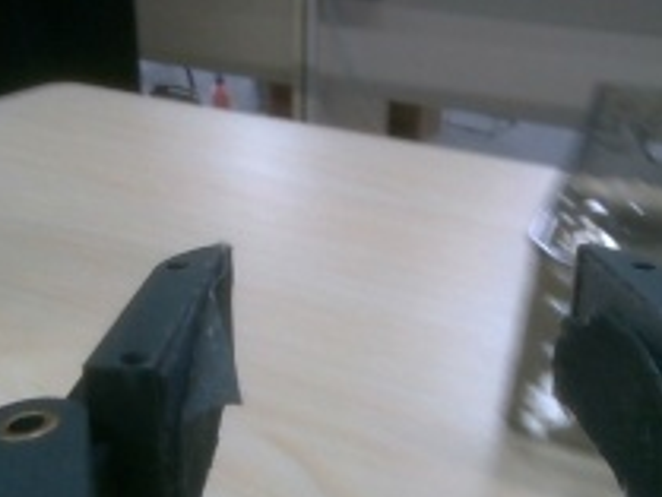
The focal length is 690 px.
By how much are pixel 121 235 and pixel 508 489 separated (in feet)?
0.778

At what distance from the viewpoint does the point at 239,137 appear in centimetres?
50.4

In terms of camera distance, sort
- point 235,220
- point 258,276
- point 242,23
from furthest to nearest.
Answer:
1. point 242,23
2. point 235,220
3. point 258,276

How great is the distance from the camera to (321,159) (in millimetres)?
472

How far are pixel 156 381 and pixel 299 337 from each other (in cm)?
22.3

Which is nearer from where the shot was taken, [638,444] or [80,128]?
[638,444]

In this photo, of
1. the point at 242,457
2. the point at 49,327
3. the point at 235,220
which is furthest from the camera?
the point at 235,220

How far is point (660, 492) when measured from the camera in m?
0.079

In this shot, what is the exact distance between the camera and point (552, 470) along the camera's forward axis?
0.759 ft

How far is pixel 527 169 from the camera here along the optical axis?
469 mm

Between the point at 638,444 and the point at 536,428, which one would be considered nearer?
the point at 638,444

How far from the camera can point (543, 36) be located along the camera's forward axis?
5.038 ft

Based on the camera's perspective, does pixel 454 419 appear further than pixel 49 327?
No

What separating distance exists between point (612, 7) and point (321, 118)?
760mm

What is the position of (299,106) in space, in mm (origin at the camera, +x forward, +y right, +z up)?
(1864, -84, 385)

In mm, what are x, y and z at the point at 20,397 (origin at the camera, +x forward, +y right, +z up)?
(253, -114, -55)

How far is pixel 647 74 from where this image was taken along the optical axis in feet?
4.856

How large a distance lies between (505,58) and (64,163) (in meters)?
1.333

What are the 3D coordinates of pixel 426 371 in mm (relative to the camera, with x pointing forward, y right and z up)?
(275, 38, -49)

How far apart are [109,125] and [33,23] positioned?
1.080 meters

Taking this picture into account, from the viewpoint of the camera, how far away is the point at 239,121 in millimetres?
531

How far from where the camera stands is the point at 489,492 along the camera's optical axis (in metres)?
0.222

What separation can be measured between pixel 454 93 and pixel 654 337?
1.664 metres
